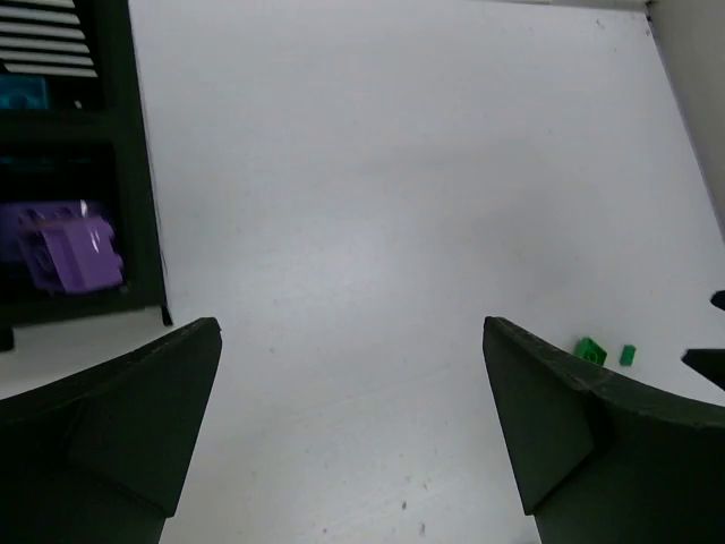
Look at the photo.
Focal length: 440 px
Is the teal lego at 23,91 farther from the camera than the purple lego at 70,252? True or false?
Answer: True.
From where this photo was taken, how far away is the black container at 127,170? No need to be exact.
Answer: 0.22 m.
Find the distance between the spot at pixel 284,447 and the camera. No need to be exact.
Answer: 0.35 m.
Give the range difference of the spot at pixel 440,164 relative to the spot at pixel 163,92. No need to be exact.
Answer: 0.09 m.
